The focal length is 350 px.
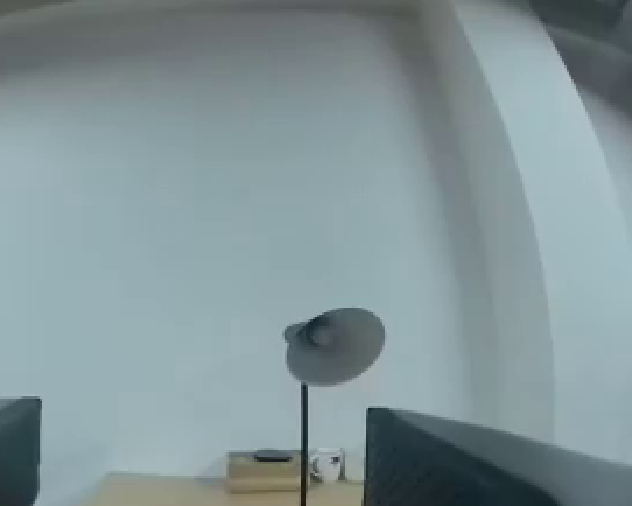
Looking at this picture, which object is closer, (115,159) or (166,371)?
(166,371)

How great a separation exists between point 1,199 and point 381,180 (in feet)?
4.564

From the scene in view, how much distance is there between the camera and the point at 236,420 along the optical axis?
3.222 feet

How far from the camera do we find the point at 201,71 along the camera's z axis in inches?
48.29

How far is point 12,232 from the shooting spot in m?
0.913

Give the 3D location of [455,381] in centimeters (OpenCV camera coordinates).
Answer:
(47.7, 41.7, 118.2)

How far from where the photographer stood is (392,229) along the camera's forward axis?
1.247m

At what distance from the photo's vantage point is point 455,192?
134.8 centimetres

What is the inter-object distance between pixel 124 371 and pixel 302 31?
1488mm

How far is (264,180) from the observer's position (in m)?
1.175

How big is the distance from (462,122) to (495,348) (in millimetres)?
831

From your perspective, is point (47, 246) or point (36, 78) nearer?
point (47, 246)

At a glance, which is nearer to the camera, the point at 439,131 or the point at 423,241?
the point at 423,241

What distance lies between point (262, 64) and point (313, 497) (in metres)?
1.461

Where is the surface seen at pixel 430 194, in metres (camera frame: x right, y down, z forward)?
(0.417, -0.205, 1.317)

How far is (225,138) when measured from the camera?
1.177 meters

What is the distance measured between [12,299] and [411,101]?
1.665 m

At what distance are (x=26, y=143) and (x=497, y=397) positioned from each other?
194.4 cm

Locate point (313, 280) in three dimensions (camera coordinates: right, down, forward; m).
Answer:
(-0.006, 0.088, 1.137)

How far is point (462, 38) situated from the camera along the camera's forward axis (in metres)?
1.287

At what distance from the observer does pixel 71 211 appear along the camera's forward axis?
3.231ft
